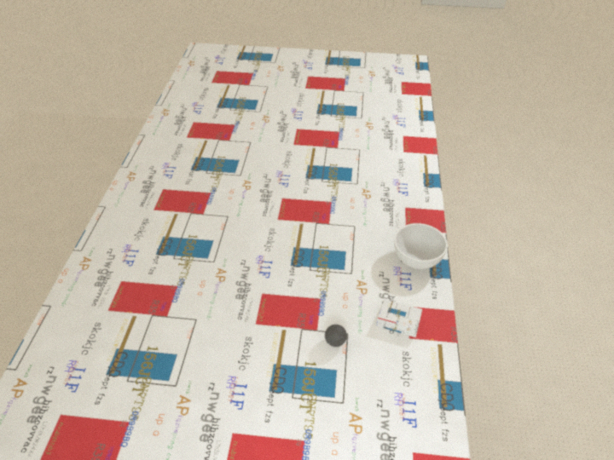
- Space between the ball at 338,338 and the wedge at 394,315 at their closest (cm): 6.8
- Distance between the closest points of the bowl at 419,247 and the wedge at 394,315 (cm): 8.4
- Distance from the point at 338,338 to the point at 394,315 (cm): 13.3
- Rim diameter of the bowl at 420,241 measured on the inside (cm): 10.5
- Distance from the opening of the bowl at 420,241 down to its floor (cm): 5.3
